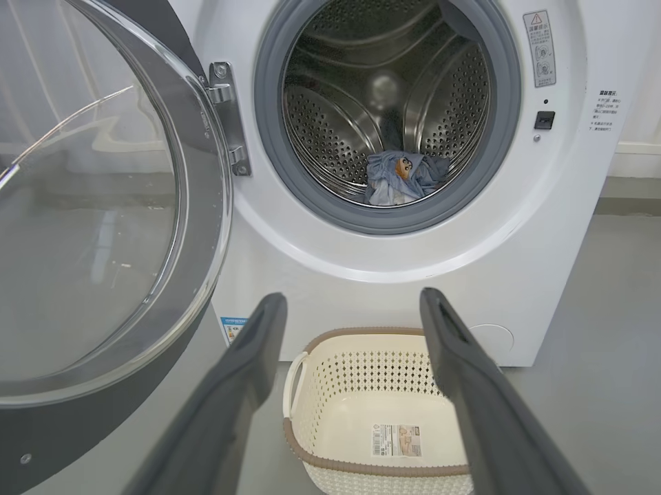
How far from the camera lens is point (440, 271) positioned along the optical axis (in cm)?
49.4

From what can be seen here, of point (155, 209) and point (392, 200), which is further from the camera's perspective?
point (392, 200)

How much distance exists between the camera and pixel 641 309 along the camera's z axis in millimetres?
701

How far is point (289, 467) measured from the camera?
499 millimetres

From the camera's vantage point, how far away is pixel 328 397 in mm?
565

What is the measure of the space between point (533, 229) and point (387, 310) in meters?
0.25

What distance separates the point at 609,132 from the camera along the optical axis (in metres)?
0.36

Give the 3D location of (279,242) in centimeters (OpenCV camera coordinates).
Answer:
(-7.5, -0.7, 50.5)

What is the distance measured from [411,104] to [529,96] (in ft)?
1.17

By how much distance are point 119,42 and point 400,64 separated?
1.775ft

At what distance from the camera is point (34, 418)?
0.823 feet

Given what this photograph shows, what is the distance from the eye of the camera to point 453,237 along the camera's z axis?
1.566 feet

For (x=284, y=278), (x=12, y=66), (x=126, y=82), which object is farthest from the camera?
(x=284, y=278)

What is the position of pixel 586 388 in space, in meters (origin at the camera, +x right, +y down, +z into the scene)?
(0.452, 0.252, 0.547)

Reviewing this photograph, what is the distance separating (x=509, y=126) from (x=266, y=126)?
0.30 meters

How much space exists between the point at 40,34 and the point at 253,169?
26.0 centimetres

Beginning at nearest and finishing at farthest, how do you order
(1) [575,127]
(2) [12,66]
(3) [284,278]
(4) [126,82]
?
(2) [12,66]
(4) [126,82]
(1) [575,127]
(3) [284,278]

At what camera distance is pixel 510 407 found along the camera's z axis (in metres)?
0.06

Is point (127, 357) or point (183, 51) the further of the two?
point (183, 51)

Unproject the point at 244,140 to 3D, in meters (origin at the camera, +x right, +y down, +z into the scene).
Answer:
(-0.109, -0.135, 0.432)

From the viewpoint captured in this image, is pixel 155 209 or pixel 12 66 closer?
pixel 12 66

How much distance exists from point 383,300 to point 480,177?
23.6 cm

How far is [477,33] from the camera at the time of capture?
34.4cm
